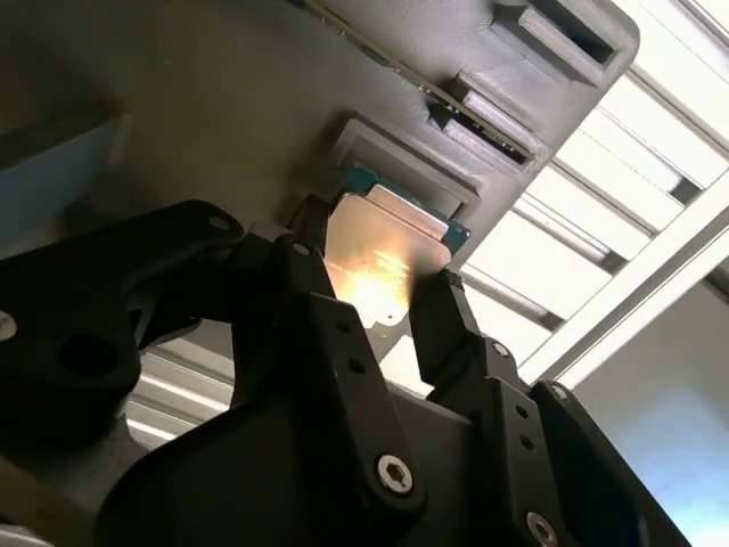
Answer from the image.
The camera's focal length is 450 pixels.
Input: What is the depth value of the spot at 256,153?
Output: 17.0 cm
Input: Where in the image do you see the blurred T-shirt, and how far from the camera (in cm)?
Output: The camera can't see the blurred T-shirt from here.
